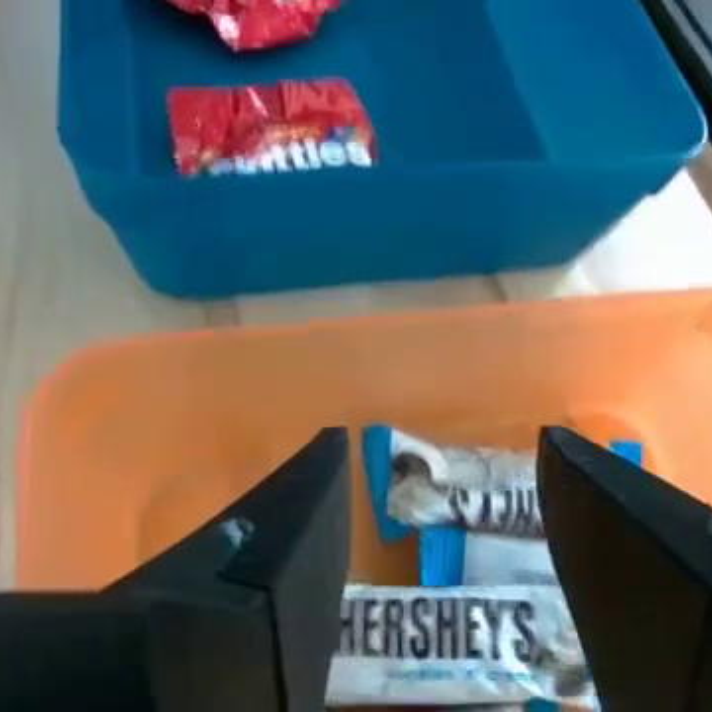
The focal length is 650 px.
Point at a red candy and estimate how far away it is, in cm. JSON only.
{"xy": [287, 127], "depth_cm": 23.4}
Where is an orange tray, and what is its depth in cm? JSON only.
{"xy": [173, 414], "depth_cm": 15.8}
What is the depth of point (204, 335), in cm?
13.5
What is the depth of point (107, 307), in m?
0.21
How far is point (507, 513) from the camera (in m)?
0.18
